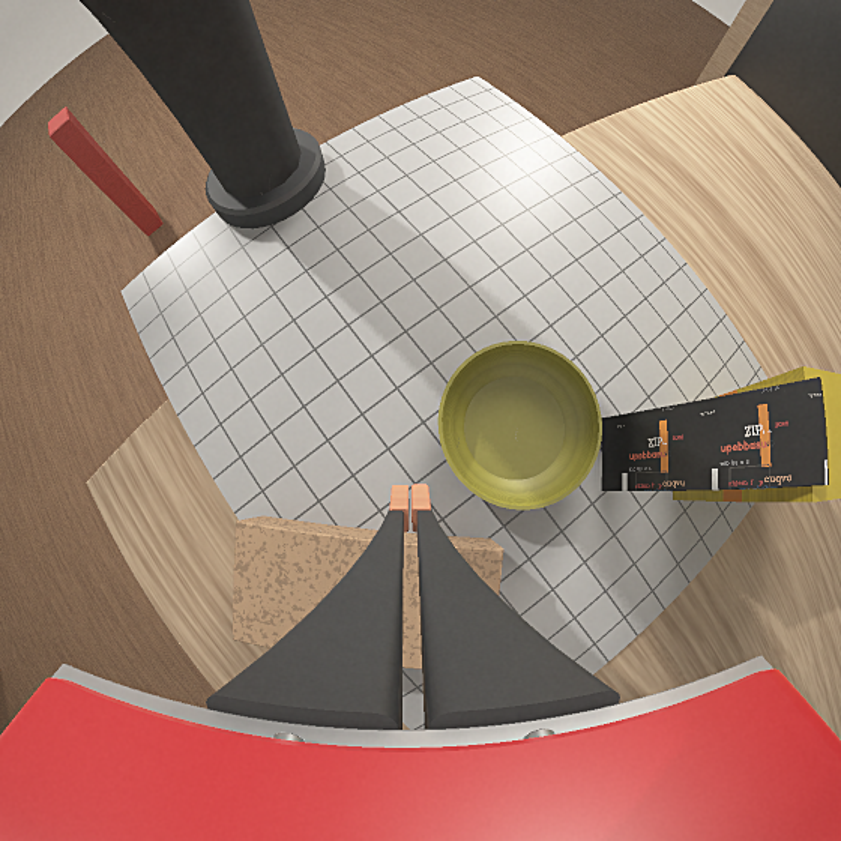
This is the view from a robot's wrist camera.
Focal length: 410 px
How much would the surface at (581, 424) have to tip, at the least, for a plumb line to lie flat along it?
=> 40°
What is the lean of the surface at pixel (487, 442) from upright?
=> 90°
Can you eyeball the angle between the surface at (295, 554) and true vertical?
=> 90°
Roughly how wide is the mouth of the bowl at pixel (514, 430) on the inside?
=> 8 centimetres
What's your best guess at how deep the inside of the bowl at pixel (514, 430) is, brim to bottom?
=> 2 centimetres
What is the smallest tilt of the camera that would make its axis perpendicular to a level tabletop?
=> 9°
